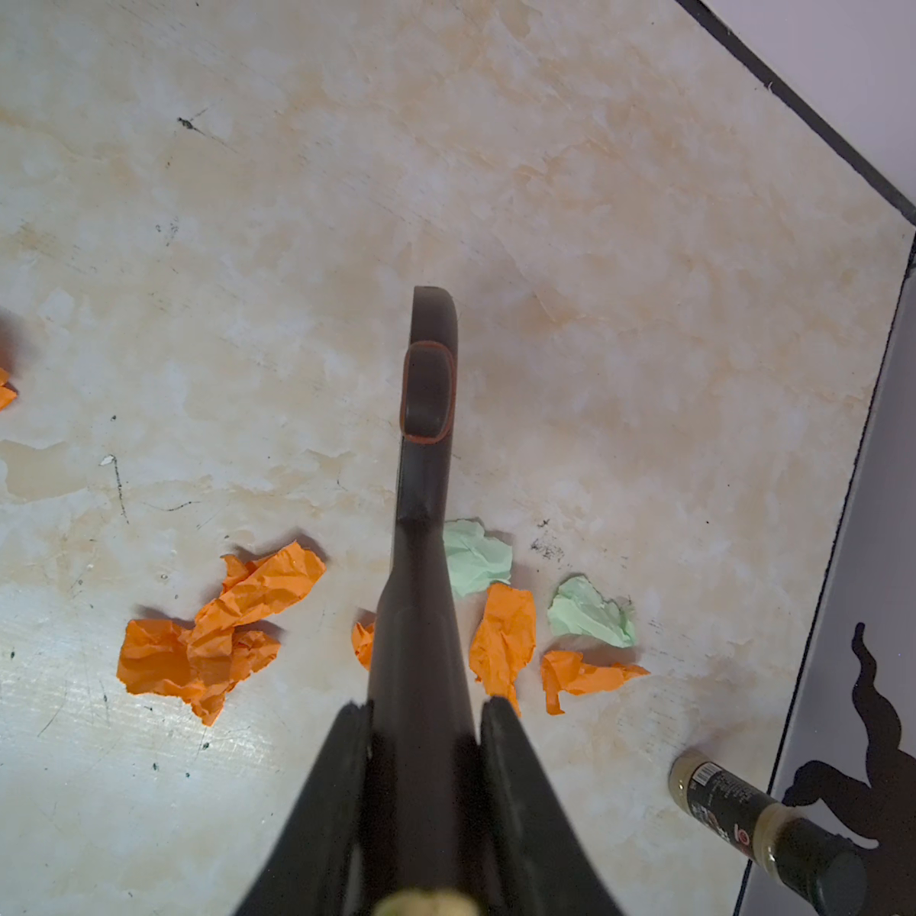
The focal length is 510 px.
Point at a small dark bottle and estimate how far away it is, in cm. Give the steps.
Position in the image: (814, 860)
Edges: (751, 857), (789, 807)
Size in the image = √((789 - 751)² + (857 - 807)²) = 63 px
Real size ≈ 3.7 cm
Distance from the camera = focal length · real size / size in the image = 510 · 3.7 / 63 = 30.0 cm
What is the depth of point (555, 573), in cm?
35.3
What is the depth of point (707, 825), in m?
0.352
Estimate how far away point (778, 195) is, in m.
0.431
